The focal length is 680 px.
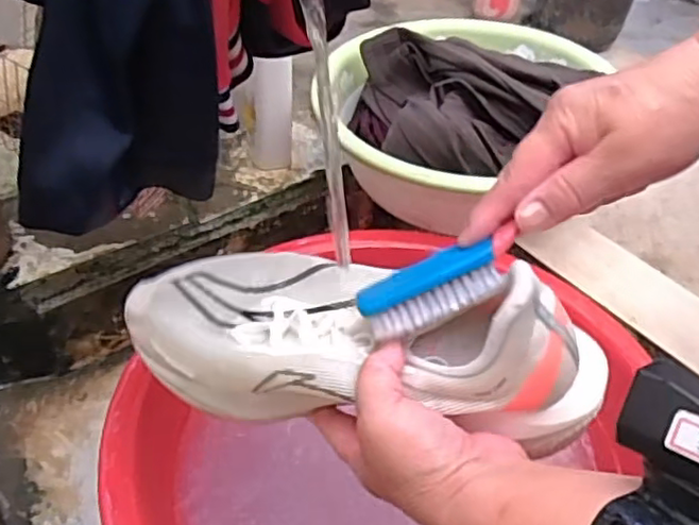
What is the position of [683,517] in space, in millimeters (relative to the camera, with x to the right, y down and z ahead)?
(118, 90, 241)

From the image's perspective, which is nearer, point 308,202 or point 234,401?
point 234,401

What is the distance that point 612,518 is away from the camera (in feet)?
0.815

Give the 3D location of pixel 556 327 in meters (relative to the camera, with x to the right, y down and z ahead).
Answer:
(0.099, 0.031, 0.327)

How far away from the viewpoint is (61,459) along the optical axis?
66.8cm

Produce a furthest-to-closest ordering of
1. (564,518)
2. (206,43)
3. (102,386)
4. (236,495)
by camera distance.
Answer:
(102,386), (236,495), (206,43), (564,518)

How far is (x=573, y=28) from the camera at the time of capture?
4.712 ft

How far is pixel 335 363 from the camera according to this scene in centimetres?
37.3

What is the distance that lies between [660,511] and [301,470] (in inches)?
14.50

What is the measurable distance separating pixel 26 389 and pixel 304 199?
0.370 meters

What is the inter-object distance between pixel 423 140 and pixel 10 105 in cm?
38.5

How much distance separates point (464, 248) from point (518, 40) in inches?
23.31

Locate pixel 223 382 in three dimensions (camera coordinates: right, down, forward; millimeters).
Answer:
(-74, 70, 398)

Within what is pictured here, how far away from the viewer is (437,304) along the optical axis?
0.355 m

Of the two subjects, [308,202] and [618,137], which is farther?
[308,202]

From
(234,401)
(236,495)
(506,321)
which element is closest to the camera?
(506,321)

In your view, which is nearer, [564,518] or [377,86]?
[564,518]

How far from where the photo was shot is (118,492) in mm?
479

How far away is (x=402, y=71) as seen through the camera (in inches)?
30.13

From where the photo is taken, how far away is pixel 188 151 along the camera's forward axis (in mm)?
380

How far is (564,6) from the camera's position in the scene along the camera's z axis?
1445 mm

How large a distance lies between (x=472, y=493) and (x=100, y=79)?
0.261m

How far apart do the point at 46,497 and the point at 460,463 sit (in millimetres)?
480
